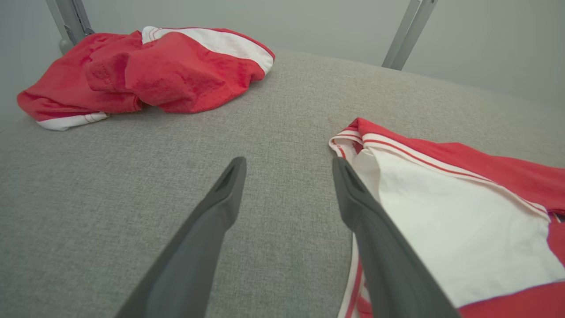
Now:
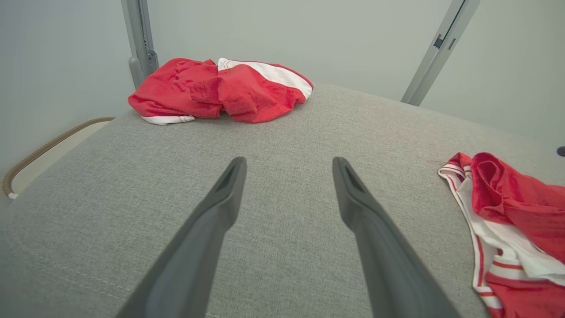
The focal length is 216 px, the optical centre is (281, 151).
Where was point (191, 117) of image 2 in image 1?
[102, 115]
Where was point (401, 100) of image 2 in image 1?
[383, 64]
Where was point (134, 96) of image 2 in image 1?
[24, 93]
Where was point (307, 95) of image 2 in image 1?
[267, 68]
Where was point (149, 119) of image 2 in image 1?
[44, 124]
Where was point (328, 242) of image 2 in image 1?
[296, 286]
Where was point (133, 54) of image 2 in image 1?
[64, 35]
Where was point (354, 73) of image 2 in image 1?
[329, 37]
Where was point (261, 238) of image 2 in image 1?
hidden
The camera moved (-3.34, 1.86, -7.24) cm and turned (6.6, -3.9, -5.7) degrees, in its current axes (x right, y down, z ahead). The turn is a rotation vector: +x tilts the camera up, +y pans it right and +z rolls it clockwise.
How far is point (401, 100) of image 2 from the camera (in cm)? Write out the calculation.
In image 1: (383, 64)
Lens distortion: small
With the camera's turn undone = (383, 64) rotated by (-6.6, 3.9, 5.7) degrees = (404, 100)
Shift in x = 404 - 401 = 3 px, too small to triangulate
Depth by eye: about 78.7 cm
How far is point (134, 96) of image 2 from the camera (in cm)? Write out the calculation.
In image 1: (24, 93)
Lens distortion: too large to triangulate
Depth by eye: about 29.9 cm
